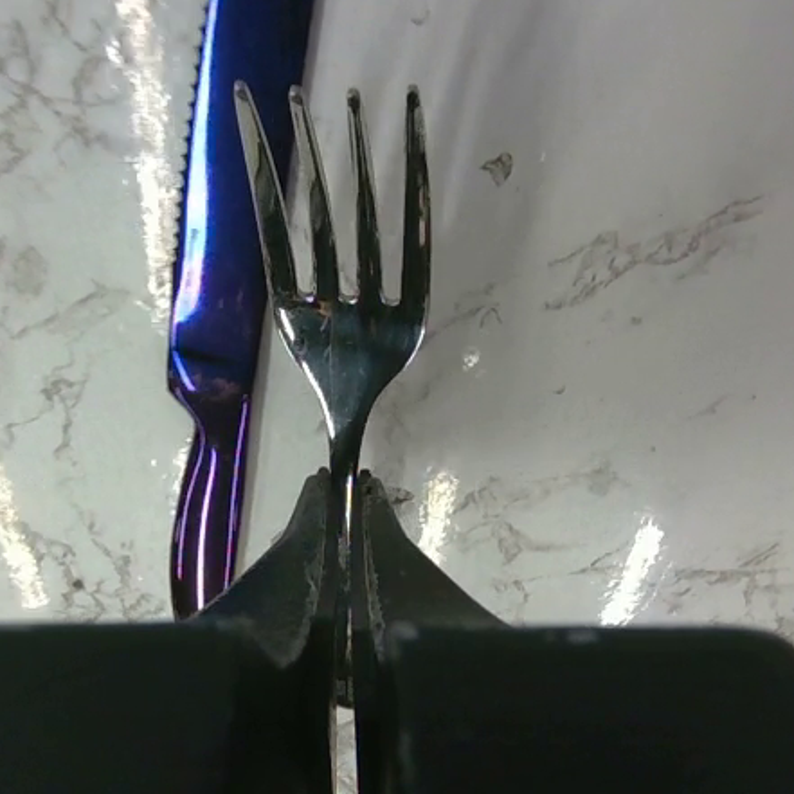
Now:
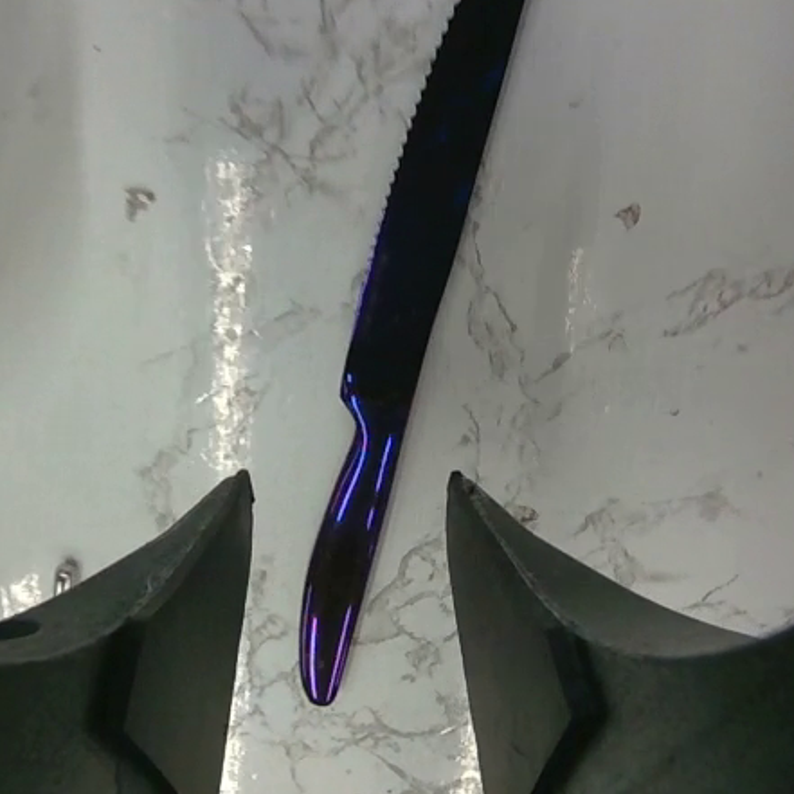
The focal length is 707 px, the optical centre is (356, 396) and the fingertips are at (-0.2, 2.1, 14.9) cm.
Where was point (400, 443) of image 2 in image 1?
[247, 436]
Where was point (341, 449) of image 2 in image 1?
[183, 444]
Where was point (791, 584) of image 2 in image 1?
[683, 548]
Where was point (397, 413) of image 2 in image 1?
[237, 407]
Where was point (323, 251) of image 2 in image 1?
[117, 219]
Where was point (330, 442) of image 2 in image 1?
[173, 432]
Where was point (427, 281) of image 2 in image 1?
[252, 256]
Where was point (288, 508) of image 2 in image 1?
[141, 498]
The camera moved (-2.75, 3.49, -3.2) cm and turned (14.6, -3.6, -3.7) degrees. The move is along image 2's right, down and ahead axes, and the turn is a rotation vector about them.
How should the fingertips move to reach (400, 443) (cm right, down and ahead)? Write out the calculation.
Match in image 1: (247, 436)
Lens distortion: small
With the camera's turn undone = (247, 436) rotated by (-14.6, 3.6, 3.7) degrees = (280, 616)
Disparity in y = 616 - 443 = 173 px
Pixels from centre = 616 - 396 = 220 px
Depth = (focal length × move down - pixels from centre × move ahead) / disparity = (707 × 3.49 - 220 × (-3.2)) / 173 = (2467.43 - (-704)) / 173 = 3171.43 / 173 = 18.3 cm
Right of the camera = (x - centre x) × depth / focal length = (400 - 356) × 18.3 / 707 = 1.1 cm
Down from the camera = (y - centre y) × depth / focal length = (443 - 396) × 18.3 / 707 = 1.2 cm
Offset = (right, down, depth) - fingertips = (1.1, 1.2, 18.3) - (-0.2, 2.1, 14.9) = (1.3, -0.9, 3.4) cm
Between the fingers? no
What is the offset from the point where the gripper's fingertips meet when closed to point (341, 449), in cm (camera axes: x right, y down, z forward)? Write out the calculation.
Match in image 1: (183, 444)
Lens distortion: small
With the camera's turn undone = (183, 444) rotated by (-14.6, 3.6, 3.7) degrees = (214, 620)
Disparity in y = 620 - 449 = 171 px
Pixels from centre = 620 - 396 = 224 px
Depth = (focal length × move down - pixels from centre × move ahead) / disparity = (707 × 3.49 - 224 × (-3.2)) / 171 = (2467.43 - (-716.8)) / 171 = 3184.23 / 171 = 18.6 cm
Right of the camera = (x - centre x) × depth / focal length = (341 - 356) × 18.6 / 707 = -0.4 cm
Down from the camera = (y - centre y) × depth / focal length = (449 - 396) × 18.6 / 707 = 1.4 cm
Offset = (right, down, depth) - fingertips = (-0.4, 1.4, 18.6) - (-0.2, 2.1, 14.9) = (-0.2, -0.7, 3.7) cm
Between the fingers? no
